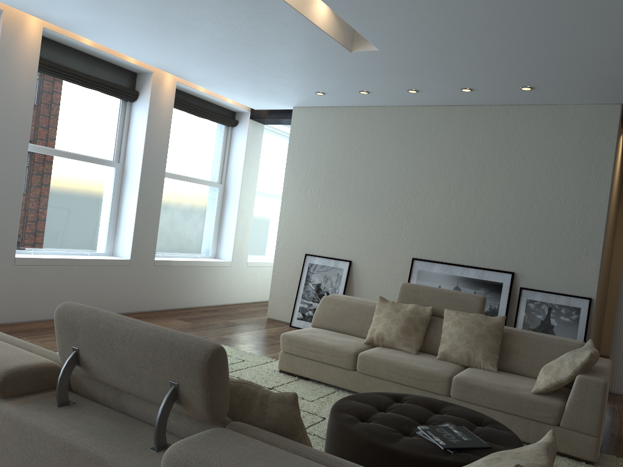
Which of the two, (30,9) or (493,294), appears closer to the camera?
(30,9)

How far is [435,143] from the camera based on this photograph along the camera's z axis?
21.3ft

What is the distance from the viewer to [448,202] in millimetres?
6358

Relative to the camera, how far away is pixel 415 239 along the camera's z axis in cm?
654

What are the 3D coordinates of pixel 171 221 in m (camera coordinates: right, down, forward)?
(-1.97, -0.18, 7.63)

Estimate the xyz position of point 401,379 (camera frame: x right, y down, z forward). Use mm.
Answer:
(702, 1145, 4222)

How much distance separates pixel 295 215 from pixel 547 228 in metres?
3.21

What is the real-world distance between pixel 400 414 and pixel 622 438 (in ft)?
7.70

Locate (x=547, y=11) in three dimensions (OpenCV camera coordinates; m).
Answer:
(1.60, -1.50, 3.66)

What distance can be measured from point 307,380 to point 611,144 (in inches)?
153

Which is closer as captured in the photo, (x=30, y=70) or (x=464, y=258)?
(x=30, y=70)

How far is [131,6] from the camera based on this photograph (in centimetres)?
454

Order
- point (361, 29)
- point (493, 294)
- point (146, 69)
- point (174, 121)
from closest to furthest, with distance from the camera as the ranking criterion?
point (361, 29), point (493, 294), point (146, 69), point (174, 121)

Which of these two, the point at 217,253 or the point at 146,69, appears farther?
the point at 217,253

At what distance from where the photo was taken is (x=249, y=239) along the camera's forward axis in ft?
28.4

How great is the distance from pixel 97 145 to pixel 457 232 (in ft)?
14.5

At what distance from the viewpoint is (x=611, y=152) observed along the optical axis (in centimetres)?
553

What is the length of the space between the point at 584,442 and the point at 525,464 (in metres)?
2.40

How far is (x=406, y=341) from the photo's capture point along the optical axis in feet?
15.1

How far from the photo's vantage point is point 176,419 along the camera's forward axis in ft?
5.96

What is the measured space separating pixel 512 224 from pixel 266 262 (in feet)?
14.4

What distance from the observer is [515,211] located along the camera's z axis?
597 centimetres

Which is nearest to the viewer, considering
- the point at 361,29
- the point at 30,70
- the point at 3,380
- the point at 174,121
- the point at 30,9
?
the point at 3,380
